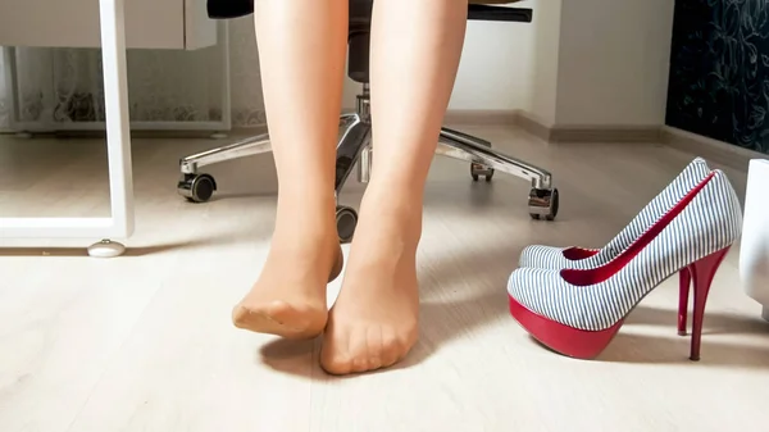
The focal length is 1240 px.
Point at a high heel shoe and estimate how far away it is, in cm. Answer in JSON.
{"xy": [631, 273], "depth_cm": 106.7}
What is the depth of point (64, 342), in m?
1.11
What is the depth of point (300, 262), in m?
1.09
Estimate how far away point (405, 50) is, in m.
1.10
